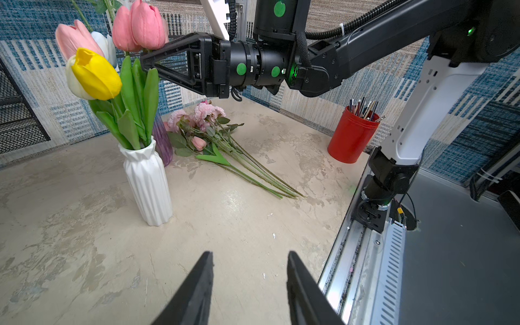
Q1. How much up-down offset separates the salmon-pink tulip seen at (73, 36) from the TCP's approach line in the tool frame? (Unit: mm) Return JSON. Positive means up.
A1. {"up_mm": 107}

Q2. Find the depth of the salmon-pink tulip seen at (73, 36). (Unit: mm) Return JSON.
A2. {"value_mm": 183}

Q3. In which lateral direction, left or right, does the white ribbed vase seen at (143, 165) sit relative to the gripper? Return JSON.
A3. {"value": "left"}

Q4. The salmon-pink tulip seen at (73, 36), left of the hand or right of it? Return JSON.
A4. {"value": "left"}

Q5. How far from the camera would you say the white ribbed vase is? (Unit: mm) Return JSON.
A5. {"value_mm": 293}

